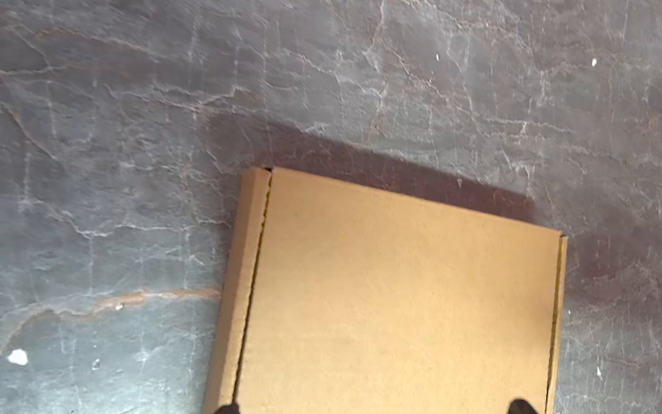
How far off is the point at [335, 311] from whoever took this picture?
a) 193mm
b) 98mm
a
is the point at [567, 87] further away than 500mm from cam
a) No
b) Yes
a
I want to know how far the point at [338, 63] is from the camera.
a) 240mm
b) 113mm
a
distance from the point at [335, 311] to the point at [281, 88]?
a) 115mm
b) 53mm
c) 78mm
d) 169mm
a
What is the distance between the camera and the point at [334, 78]?
a) 239mm
b) 1465mm
c) 800mm
d) 437mm
a
